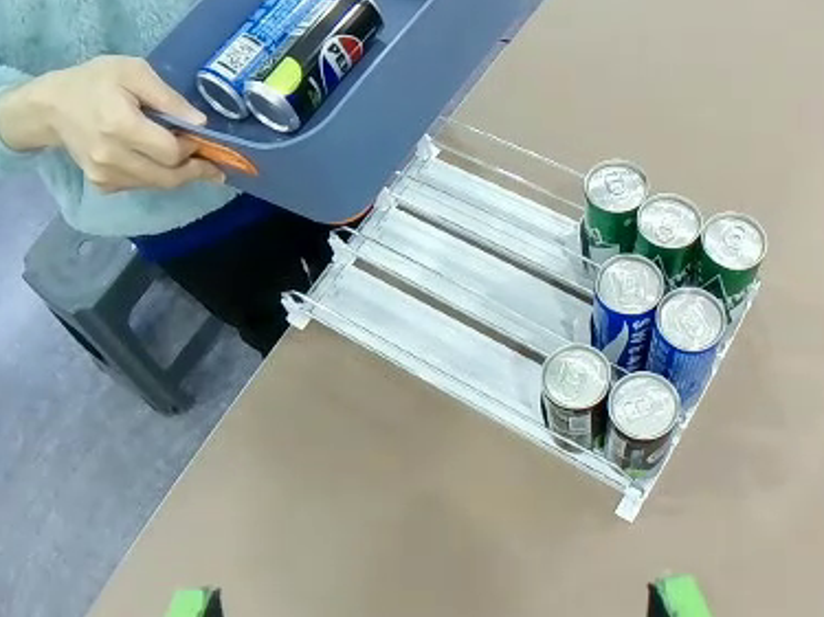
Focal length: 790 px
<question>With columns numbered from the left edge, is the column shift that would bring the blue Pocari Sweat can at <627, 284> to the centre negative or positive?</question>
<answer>negative</answer>
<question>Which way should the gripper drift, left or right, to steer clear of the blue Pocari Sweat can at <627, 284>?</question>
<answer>left</answer>
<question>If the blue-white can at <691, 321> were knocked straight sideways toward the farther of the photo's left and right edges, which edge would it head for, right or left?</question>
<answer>left</answer>
